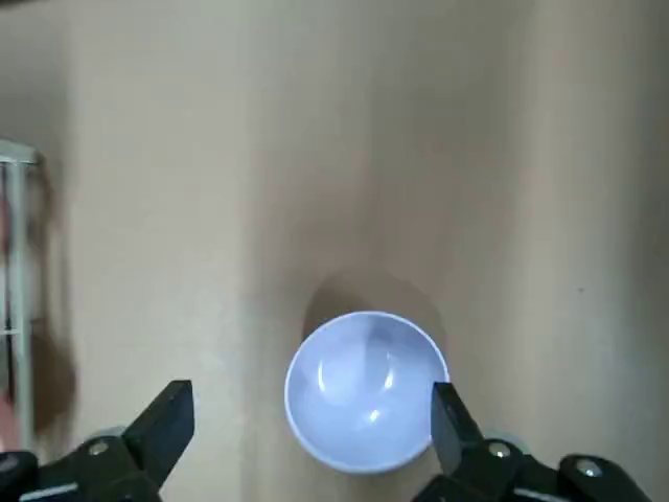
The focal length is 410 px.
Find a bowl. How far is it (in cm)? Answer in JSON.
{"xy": [361, 377], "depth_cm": 37.6}
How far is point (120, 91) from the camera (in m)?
0.353
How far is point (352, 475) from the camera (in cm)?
39.5
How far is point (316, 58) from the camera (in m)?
0.363
